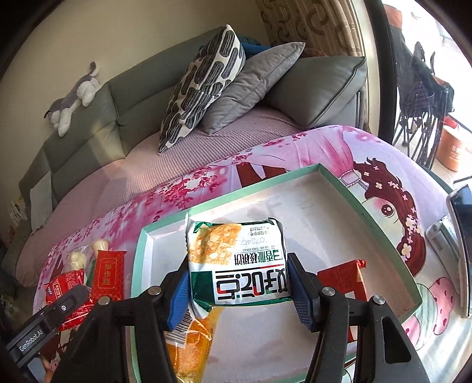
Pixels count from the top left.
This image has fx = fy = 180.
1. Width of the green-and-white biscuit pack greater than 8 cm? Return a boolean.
False
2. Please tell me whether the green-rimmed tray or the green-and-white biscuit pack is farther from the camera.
The green-rimmed tray
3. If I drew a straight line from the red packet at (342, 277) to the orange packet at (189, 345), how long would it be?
About 14.4 cm
